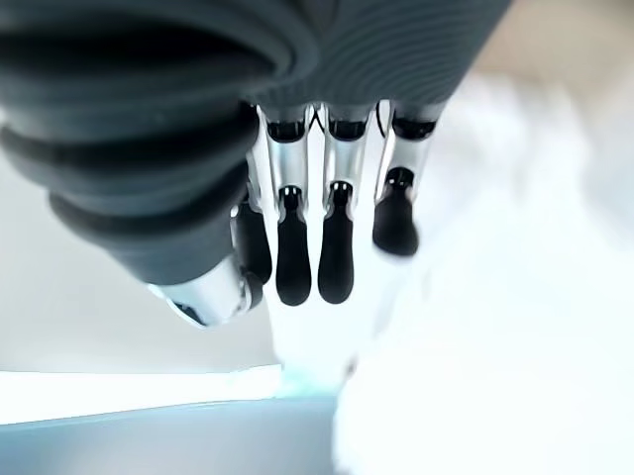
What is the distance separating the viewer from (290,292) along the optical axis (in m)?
0.131

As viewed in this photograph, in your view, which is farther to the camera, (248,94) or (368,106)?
(368,106)

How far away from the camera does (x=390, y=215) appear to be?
0.123 meters

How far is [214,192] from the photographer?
2.53 inches

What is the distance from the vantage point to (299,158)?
5.14 inches

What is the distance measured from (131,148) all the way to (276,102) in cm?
5.1

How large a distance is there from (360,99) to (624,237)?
12.22 inches

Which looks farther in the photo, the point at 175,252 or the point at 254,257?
the point at 254,257

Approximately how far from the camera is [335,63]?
67 millimetres

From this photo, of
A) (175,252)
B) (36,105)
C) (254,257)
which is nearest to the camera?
(36,105)

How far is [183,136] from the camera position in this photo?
5.4 cm

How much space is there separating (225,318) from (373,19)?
84 mm

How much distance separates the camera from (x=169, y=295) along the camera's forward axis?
0.268 feet

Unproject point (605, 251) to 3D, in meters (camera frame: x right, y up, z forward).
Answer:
(0.260, 0.001, 0.267)

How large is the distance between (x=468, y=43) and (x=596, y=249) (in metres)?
0.302

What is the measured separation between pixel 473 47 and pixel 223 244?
7.2cm

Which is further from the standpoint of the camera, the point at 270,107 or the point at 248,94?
the point at 270,107

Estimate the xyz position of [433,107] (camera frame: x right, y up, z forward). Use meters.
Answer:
(0.043, 0.048, 0.103)

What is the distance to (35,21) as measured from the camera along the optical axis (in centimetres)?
3.8

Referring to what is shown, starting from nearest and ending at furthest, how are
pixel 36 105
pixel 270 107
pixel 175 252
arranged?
1. pixel 36 105
2. pixel 175 252
3. pixel 270 107

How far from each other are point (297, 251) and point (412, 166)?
0.058m

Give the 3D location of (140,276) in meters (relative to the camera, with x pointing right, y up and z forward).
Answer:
(-0.039, -0.006, 0.076)

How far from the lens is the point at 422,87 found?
79mm
